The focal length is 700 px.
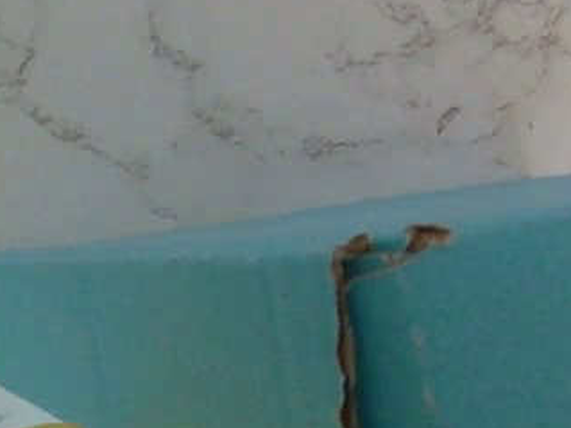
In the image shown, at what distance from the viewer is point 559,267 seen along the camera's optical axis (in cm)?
6.7

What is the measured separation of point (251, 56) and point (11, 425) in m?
0.110

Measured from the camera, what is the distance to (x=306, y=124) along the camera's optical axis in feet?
0.684

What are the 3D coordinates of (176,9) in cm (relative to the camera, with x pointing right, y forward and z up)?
(-2.7, 18.6, 5.2)

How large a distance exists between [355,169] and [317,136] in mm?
17

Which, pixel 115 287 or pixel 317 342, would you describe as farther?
pixel 115 287

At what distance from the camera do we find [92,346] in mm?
104

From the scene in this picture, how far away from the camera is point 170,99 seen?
0.606 feet

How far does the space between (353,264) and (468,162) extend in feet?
0.660

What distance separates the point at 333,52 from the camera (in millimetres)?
214

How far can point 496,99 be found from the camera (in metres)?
0.258

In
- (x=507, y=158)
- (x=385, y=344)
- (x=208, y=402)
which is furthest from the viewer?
(x=507, y=158)

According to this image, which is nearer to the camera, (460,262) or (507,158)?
(460,262)

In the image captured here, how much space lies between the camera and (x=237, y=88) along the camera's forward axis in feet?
0.641

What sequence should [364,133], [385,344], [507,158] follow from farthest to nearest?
[507,158] > [364,133] > [385,344]

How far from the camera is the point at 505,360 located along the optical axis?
0.198ft

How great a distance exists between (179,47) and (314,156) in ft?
0.163

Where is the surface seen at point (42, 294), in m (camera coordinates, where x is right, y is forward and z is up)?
(-0.039, 0.118, -0.013)

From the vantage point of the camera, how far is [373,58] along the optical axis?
8.77 inches

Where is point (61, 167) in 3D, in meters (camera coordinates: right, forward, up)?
(-0.051, 0.169, 0.010)

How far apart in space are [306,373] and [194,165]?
0.130 metres

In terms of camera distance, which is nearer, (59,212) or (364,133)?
(59,212)
